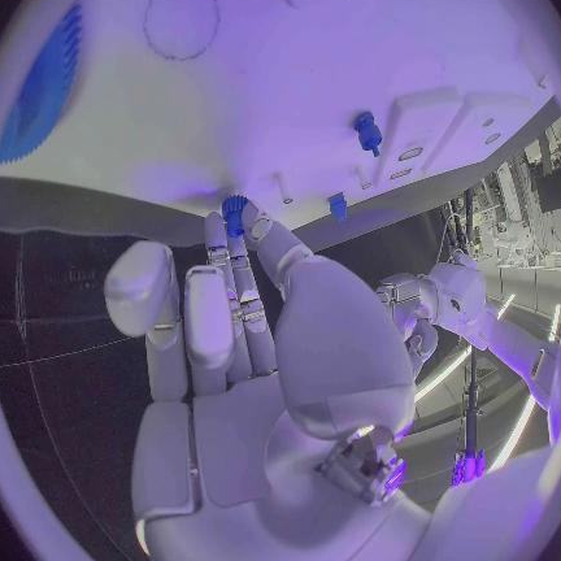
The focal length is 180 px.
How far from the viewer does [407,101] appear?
0.217ft

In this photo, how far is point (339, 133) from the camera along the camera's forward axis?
0.310 feet

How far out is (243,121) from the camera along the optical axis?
7.1 centimetres

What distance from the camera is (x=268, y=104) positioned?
0.066m

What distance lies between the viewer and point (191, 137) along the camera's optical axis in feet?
0.224

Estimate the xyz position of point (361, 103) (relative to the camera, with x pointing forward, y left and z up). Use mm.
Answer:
(72, -45, 79)

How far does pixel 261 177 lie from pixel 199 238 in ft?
0.376

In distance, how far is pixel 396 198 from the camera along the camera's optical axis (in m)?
0.258

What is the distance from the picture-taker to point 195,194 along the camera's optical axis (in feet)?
0.376

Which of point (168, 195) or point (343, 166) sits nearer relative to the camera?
point (168, 195)

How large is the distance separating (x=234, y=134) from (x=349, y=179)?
0.428 feet

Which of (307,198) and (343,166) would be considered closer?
(343,166)

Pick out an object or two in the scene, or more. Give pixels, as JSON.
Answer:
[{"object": "large blue ribbed wheel", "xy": [43, 77]}]

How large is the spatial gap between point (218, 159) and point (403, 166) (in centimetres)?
17.0

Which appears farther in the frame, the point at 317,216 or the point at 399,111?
the point at 317,216

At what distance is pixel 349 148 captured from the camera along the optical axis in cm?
11.3

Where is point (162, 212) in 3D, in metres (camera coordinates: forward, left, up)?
(0.120, 0.096, 0.043)

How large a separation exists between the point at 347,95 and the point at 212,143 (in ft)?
0.243
